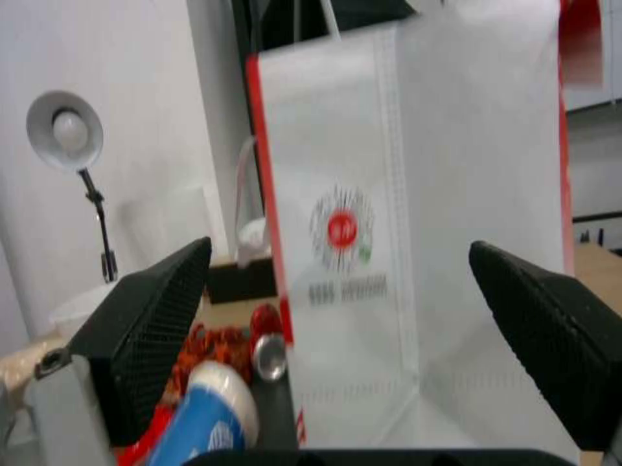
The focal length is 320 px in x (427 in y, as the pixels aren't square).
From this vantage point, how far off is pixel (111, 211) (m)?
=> 0.931 metres from the camera.
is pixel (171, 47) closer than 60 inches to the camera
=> yes
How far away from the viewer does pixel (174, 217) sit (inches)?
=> It's 33.7 inches away.
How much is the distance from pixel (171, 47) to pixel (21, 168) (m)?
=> I'd say 0.664 metres.
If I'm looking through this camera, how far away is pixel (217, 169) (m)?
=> The camera is 0.855 metres from pixel (217, 169).
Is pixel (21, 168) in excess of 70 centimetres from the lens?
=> yes
